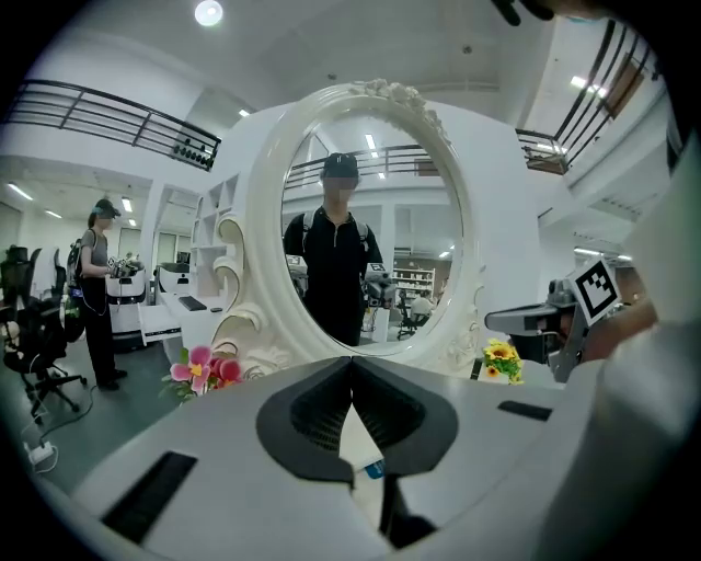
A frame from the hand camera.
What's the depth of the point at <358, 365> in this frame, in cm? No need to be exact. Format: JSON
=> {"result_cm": 10}
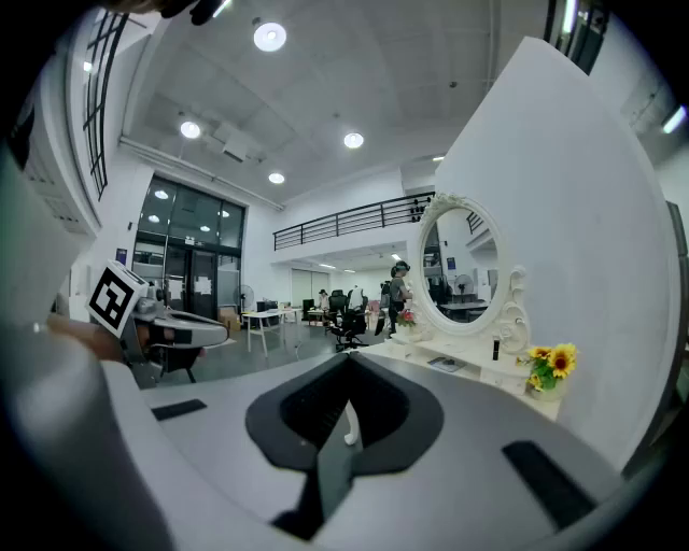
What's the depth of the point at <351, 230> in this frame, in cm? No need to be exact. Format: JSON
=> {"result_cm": 474}
